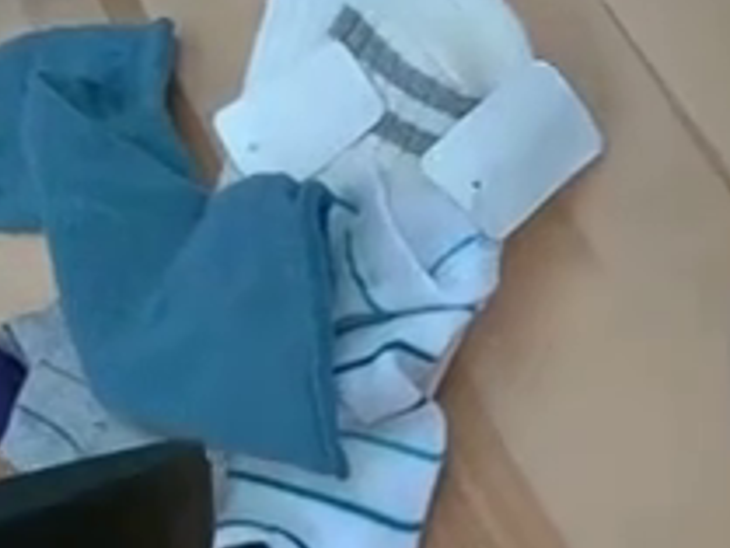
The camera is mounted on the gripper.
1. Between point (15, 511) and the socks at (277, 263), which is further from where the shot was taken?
the socks at (277, 263)
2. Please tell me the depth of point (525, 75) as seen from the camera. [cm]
32.9cm
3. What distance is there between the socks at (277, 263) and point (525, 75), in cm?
9.0cm
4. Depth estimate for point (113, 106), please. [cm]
39.5cm
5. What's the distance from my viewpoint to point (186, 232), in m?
0.359m
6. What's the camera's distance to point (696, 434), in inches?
11.9in
